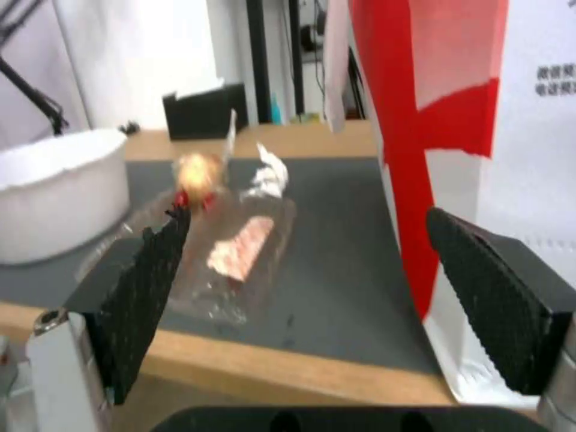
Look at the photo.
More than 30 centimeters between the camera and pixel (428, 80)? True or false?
false
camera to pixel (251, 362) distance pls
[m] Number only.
0.252
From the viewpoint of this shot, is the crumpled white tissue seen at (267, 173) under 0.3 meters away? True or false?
false
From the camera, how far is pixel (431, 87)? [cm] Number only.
17.4
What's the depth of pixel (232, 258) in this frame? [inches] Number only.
14.4
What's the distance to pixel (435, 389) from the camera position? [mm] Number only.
214
